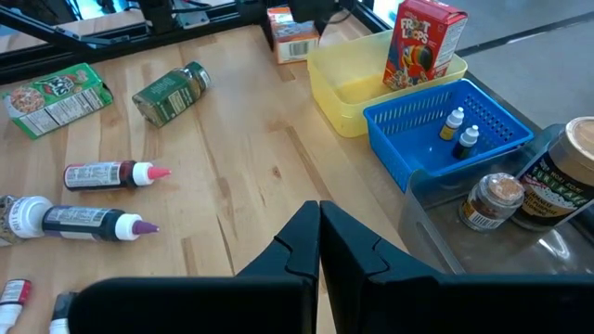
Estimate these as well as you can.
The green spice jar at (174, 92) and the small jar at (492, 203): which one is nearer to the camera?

The small jar

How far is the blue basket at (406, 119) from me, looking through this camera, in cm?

39.1 centimeters

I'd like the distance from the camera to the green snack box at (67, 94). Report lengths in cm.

43.5 centimeters

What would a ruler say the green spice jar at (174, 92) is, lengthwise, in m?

0.110 meters

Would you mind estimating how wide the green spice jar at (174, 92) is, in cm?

5.5 centimeters

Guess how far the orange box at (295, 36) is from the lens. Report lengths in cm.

48.8 centimeters

